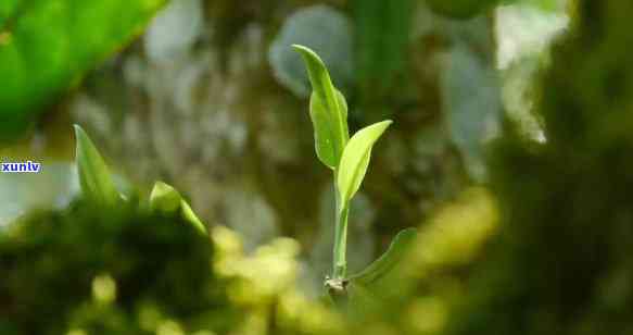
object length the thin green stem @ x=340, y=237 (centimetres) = 2.7
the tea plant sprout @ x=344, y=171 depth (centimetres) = 39.4
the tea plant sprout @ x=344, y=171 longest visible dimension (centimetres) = 6.1
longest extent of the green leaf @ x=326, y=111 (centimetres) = 3.1
